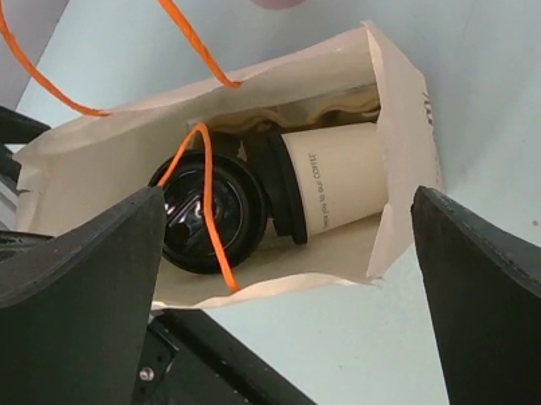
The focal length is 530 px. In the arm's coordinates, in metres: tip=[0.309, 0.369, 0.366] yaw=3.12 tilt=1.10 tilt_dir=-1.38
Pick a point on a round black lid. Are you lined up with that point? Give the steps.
Round black lid: pixel (239, 196)
Going straight down, the gripper lands at: (441, 218)
Offset right in the image ≈ -0.115 m
Offset up in the image ≈ 0.014 m
Image right, in the arm's axes = (cos(yaw), sin(yaw)) = (cos(3.12), sin(3.12)) = (-1.000, 0.022)
Image up, in the arm's axes = (-sin(yaw), cos(yaw)) = (-0.022, -1.000)
Move = offset right × image right + offset up × image up = -0.115 × (-1.000, 0.022) + 0.014 × (-0.022, -1.000) = (0.115, -0.017) m
New position = tip + move = (0.309, 0.369) + (0.115, -0.017) = (0.424, 0.352) m
Distance to move = √(0.115² + (-0.017)²) = 0.116 m
Lined up (within 0.02 m)? 0.116 ≥ 0.02, so no
